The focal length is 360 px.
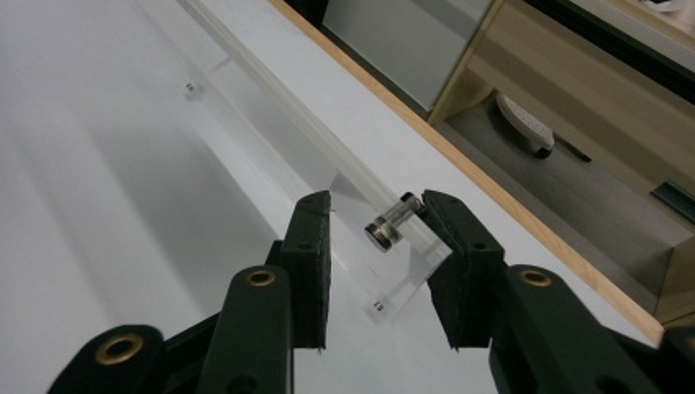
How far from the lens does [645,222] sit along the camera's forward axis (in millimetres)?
1675

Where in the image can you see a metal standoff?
(390, 224)

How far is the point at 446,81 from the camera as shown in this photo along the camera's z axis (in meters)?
1.486

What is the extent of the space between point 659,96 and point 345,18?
1252 mm

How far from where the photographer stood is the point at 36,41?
37.5 cm

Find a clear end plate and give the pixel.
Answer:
(402, 274)

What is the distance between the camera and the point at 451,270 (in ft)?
0.277

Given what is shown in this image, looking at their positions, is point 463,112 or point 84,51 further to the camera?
point 463,112

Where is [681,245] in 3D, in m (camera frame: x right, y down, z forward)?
(1.458, 0.213, 1.545)

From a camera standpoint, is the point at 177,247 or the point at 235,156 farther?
the point at 235,156

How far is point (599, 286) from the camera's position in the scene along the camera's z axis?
420 mm

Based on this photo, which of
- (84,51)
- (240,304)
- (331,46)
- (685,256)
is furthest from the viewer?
(685,256)

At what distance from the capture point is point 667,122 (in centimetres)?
105.7

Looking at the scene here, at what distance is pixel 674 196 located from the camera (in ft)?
3.657

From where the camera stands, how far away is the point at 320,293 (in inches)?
3.05

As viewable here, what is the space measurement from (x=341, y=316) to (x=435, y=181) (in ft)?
0.698

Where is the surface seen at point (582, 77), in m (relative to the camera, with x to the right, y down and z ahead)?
(0.777, -0.390, 1.165)

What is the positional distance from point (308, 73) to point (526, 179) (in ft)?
4.630

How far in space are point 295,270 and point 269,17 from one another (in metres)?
0.589
